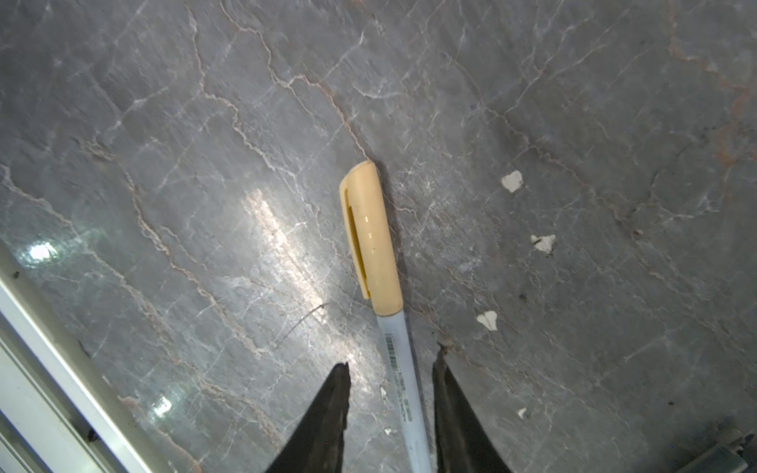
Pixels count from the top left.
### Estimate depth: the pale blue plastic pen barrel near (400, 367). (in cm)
approximately 11.7 cm

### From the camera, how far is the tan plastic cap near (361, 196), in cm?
approximately 10.3 cm

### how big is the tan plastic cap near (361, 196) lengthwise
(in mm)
approximately 58 mm

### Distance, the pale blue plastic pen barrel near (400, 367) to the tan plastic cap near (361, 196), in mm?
approximately 72 mm

